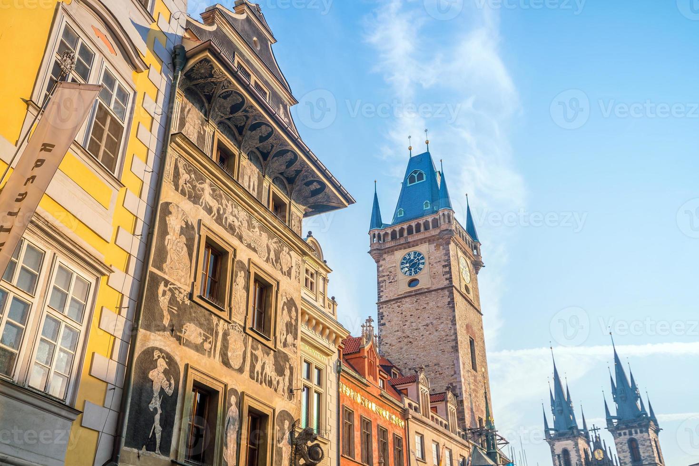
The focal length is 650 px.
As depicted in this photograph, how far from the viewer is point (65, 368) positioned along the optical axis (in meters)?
9.95

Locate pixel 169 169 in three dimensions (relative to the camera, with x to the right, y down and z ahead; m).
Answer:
(-3.84, -1.35, 13.81)

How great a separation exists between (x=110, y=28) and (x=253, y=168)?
20.0 feet

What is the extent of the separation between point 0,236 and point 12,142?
7.08ft

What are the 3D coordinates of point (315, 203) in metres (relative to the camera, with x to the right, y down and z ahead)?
(-1.08, -0.95, 20.67)

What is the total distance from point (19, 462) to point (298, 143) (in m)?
11.5

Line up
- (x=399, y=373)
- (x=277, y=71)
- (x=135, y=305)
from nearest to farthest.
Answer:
(x=135, y=305), (x=277, y=71), (x=399, y=373)

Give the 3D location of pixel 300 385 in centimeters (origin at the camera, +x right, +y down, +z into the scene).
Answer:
(-132, 417, 1770)

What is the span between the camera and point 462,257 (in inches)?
2124

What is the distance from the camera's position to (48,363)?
959cm

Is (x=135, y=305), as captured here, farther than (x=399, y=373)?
No

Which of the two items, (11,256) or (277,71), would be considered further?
(277,71)

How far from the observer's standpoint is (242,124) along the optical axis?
17.1 metres

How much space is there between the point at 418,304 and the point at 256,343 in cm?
3584

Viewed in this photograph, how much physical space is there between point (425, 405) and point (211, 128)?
21.7m

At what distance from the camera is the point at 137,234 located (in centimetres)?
1240

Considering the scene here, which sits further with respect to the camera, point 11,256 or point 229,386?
point 229,386

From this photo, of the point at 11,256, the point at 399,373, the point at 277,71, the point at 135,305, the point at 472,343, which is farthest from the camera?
the point at 472,343

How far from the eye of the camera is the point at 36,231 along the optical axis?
963 cm

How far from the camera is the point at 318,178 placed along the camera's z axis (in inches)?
773

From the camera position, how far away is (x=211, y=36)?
17281 mm

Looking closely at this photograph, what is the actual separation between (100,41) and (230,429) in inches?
324

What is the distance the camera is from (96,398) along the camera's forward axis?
10.5 metres
